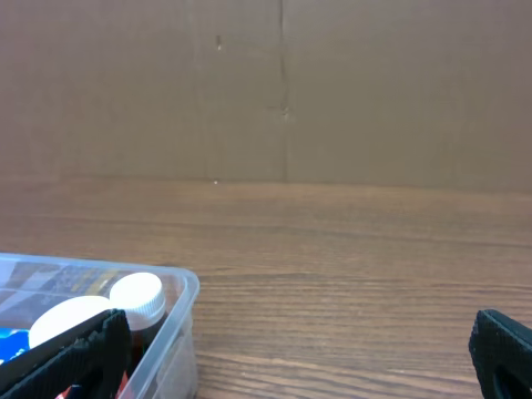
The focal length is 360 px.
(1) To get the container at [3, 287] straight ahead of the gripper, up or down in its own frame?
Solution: down
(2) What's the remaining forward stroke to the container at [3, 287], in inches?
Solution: 6.3
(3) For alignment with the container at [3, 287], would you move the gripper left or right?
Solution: left
